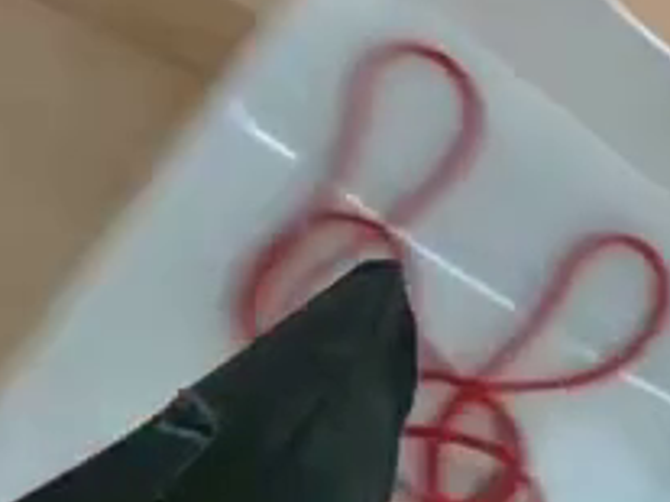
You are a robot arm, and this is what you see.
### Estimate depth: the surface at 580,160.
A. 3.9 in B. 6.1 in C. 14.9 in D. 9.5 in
D. 9.5 in

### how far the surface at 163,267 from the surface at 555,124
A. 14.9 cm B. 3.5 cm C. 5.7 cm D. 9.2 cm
D. 9.2 cm

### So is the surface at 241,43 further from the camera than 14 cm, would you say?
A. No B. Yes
B. Yes

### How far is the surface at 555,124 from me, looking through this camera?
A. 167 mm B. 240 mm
B. 240 mm

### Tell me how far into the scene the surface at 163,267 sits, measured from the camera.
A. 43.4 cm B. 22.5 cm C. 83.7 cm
B. 22.5 cm

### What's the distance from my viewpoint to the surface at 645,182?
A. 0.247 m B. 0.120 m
A. 0.247 m

